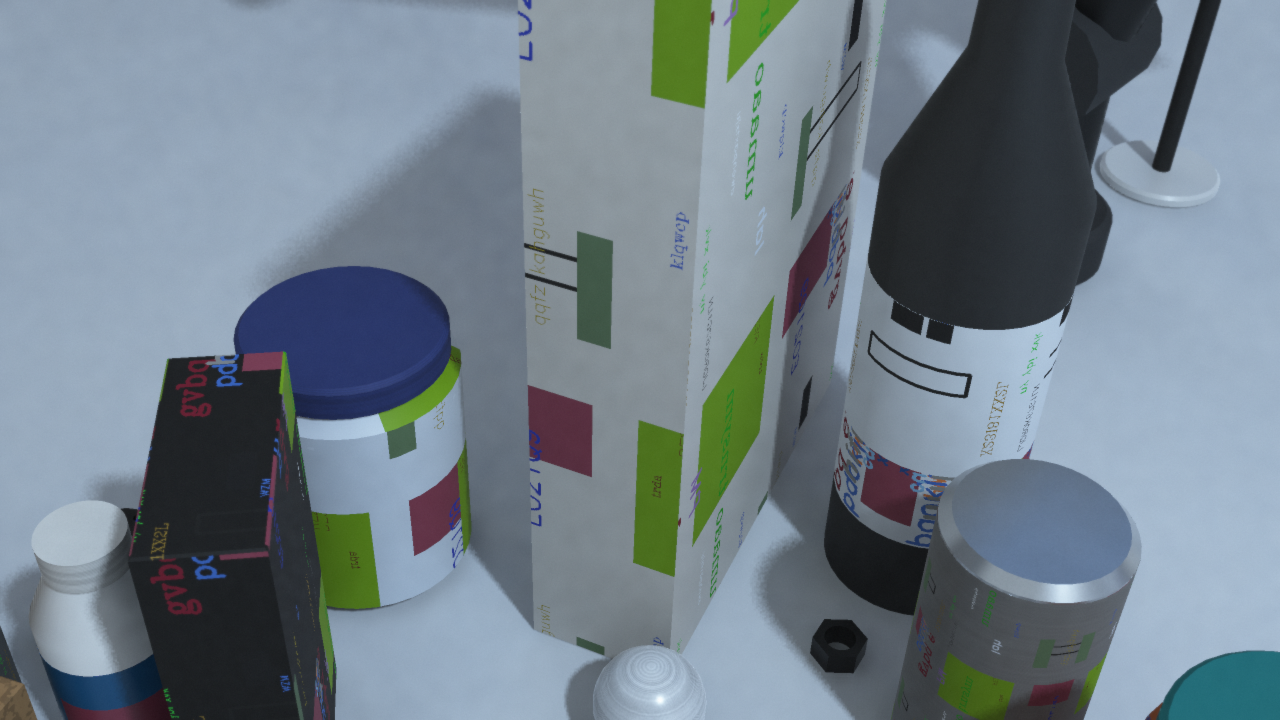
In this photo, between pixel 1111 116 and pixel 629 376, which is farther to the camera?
pixel 1111 116

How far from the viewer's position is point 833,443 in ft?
2.22

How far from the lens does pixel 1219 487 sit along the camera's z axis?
66.1cm

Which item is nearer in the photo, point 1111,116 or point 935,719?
point 935,719

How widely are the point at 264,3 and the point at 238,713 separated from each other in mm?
719

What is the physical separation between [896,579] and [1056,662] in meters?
0.13

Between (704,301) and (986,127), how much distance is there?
110mm

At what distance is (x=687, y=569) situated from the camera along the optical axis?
54.2 centimetres

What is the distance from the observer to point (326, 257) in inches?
30.91

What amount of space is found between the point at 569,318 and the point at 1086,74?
34.8cm

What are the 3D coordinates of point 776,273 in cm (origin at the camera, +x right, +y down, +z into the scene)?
(5.2, -3.3, 54.1)

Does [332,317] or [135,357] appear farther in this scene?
[135,357]

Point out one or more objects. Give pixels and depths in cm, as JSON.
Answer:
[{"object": "jar", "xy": [373, 426], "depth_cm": 52.6}, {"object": "box", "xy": [232, 547], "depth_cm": 39.4}]

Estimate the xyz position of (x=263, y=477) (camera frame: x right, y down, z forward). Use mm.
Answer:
(-110, 34, 416)

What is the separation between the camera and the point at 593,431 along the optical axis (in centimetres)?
50.0

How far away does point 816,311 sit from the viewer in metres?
0.63

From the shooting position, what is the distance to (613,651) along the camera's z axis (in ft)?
1.86

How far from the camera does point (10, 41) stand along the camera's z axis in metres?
0.98
